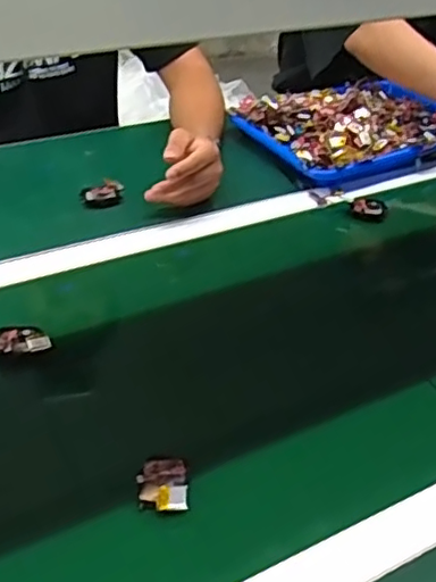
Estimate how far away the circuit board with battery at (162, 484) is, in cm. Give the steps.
Endpoints: (162, 456), (162, 512)
Physical span ~ 4.2 cm
Span in pixels = 512 - 456 = 56 px
Focal length ~ 670 px
Depth = focal length * physical span / span in pixels = 670 * 4.2 / 56 = 50.2 cm
